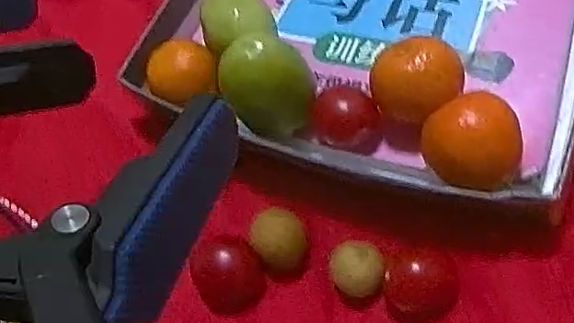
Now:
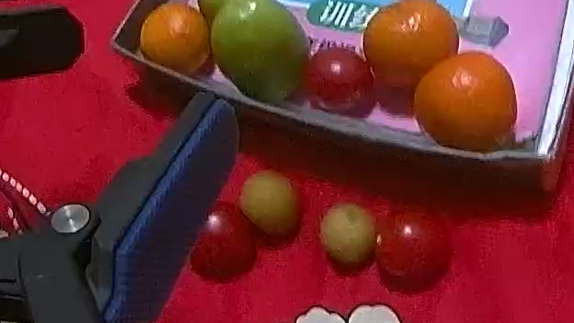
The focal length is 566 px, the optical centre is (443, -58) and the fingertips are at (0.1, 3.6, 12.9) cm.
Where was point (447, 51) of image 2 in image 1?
[453, 91]
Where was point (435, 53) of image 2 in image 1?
[442, 93]
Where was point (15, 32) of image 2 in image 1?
[26, 68]
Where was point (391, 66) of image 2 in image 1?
[397, 104]
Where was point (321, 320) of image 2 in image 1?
out of view
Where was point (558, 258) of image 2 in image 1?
[564, 292]
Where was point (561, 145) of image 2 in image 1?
[567, 183]
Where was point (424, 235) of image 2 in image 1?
[431, 271]
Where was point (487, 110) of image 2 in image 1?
[493, 148]
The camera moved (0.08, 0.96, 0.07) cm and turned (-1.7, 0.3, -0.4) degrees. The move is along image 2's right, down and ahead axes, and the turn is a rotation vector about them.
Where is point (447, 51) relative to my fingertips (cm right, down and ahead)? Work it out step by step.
In image 1: (453, 91)
Lens distortion: too large to triangulate
Estimated depth ≈ 23.5 cm
Right of the camera = (x - centre x) * depth / focal length = (447 - 443) * 23.5 / 566 = 0.2 cm
Down from the camera = (y - centre y) * depth / focal length = (51 - (-58)) * 23.5 / 566 = 4.5 cm
Offset = (right, down, depth) - fingertips = (0.2, 4.5, 23.5) - (0.1, 3.6, 12.9) = (0.1, 0.9, 10.6) cm
Would the fingertips close on that exact spot? no
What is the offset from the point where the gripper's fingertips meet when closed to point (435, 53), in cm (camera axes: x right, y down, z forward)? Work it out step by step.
In image 1: (442, 93)
Lens distortion: too large to triangulate
Estimated depth ≈ 23.1 cm
Right of the camera = (x - centre x) * depth / focal length = (435 - 443) * 23.1 / 566 = -0.3 cm
Down from the camera = (y - centre y) * depth / focal length = (53 - (-58)) * 23.1 / 566 = 4.5 cm
Offset = (right, down, depth) - fingertips = (-0.3, 4.5, 23.1) - (0.1, 3.6, 12.9) = (-0.4, 0.9, 10.2) cm
Would the fingertips close on that exact spot? no
